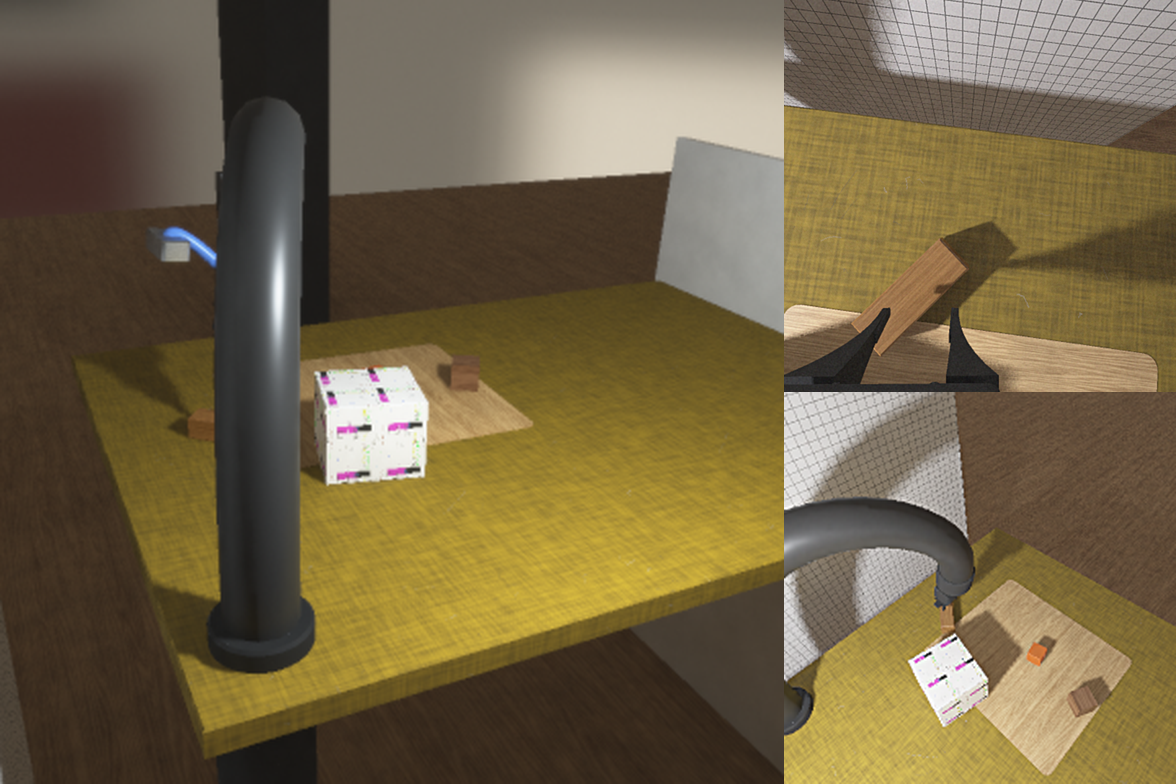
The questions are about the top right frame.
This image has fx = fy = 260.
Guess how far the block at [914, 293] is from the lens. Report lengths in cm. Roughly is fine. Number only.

18

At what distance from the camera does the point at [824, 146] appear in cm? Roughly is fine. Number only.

22

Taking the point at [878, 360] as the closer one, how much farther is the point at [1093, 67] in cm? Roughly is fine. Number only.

17

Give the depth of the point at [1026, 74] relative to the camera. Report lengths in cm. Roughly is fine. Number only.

39

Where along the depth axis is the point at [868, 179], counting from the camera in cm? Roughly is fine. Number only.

22

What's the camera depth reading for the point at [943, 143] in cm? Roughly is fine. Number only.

23

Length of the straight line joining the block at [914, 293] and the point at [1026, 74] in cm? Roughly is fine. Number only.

35

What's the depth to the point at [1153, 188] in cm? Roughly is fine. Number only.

23

